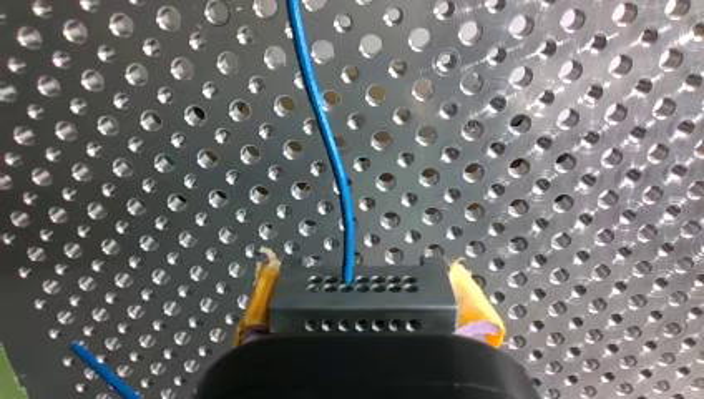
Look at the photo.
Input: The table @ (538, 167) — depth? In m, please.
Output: 0.227m
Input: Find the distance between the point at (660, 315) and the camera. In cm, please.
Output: 26.3cm
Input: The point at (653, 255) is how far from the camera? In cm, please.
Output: 24.5cm
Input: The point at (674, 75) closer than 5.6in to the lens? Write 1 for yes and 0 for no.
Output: 0
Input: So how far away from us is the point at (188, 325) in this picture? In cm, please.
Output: 27.3cm
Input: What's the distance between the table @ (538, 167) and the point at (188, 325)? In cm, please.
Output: 19.8cm
